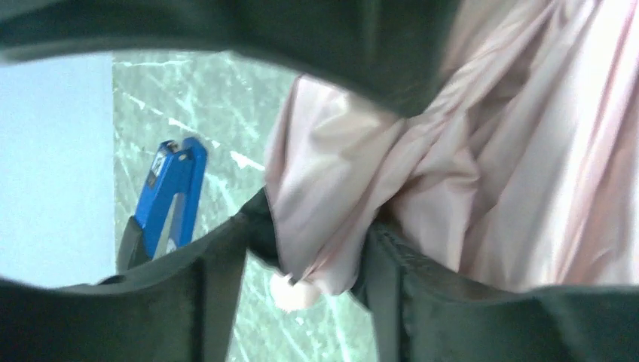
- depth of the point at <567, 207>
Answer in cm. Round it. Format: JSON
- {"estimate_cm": 10}
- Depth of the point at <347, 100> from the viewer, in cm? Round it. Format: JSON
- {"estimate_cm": 12}
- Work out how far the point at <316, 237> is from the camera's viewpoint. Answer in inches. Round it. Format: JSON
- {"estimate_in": 5}
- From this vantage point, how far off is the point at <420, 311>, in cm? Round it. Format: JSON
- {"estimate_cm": 7}
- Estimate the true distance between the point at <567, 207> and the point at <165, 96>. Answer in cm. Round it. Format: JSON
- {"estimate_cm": 35}
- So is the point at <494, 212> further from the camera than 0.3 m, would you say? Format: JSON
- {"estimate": false}
